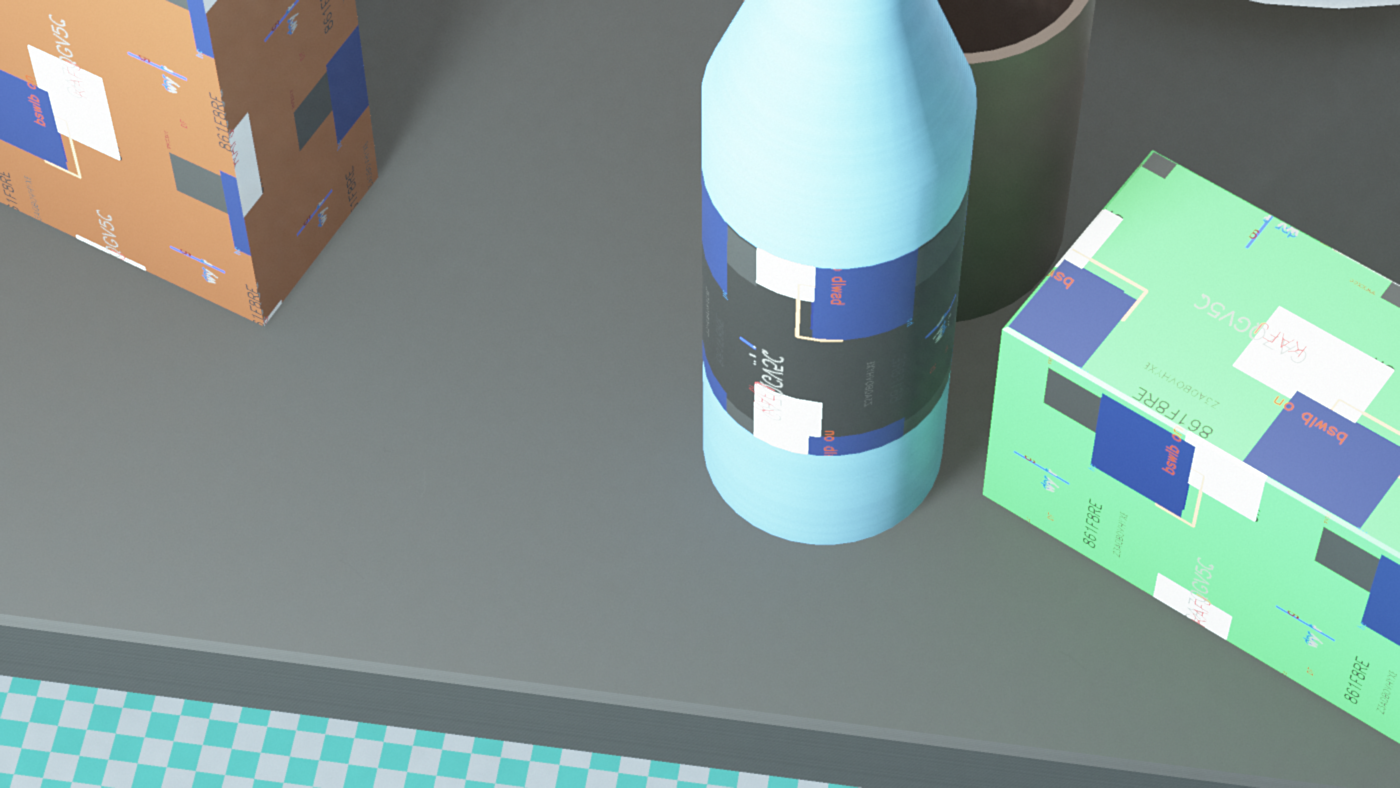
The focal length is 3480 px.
[request] does the surface at [943, 320] exceed 80 in in distance from the camera
Return a boolean.
[reply] false
[request] Depth to the surface at [1307, 622], please. Round it.
[reply] 32 in
[request] How far into the scene is the surface at [1314, 635], counting from the camera? Round it.
[reply] 32 in
[request] Tell me how far it is between the surface at [771, 178] and the surface at [550, 535]. Round it.
[reply] 6 in
